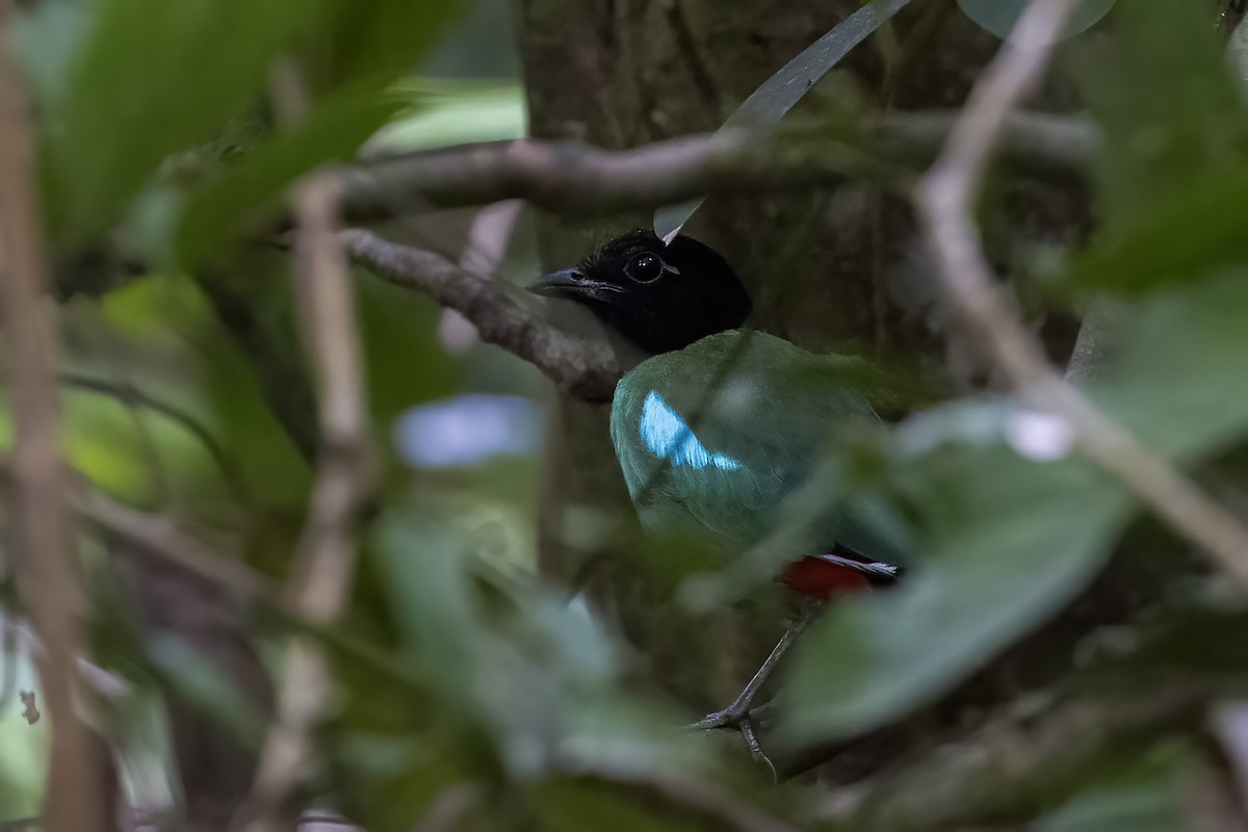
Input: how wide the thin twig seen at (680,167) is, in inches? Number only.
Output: 0.7
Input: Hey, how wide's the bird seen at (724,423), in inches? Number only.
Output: 2.8
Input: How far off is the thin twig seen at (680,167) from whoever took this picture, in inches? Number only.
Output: 21.7
